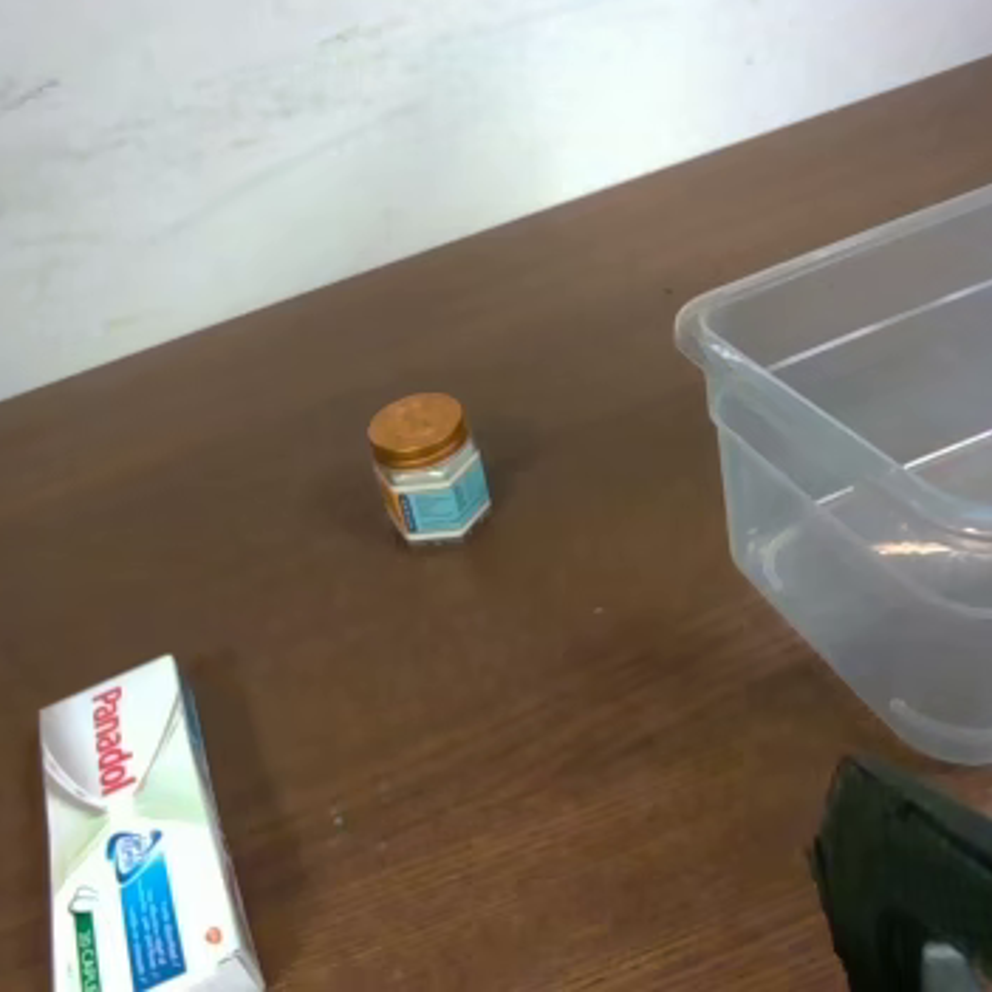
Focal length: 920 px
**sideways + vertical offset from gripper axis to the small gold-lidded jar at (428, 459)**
right: 17 mm and down: 77 mm

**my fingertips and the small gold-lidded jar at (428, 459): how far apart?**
roughly 269 mm

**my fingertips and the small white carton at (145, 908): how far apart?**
roughly 185 mm

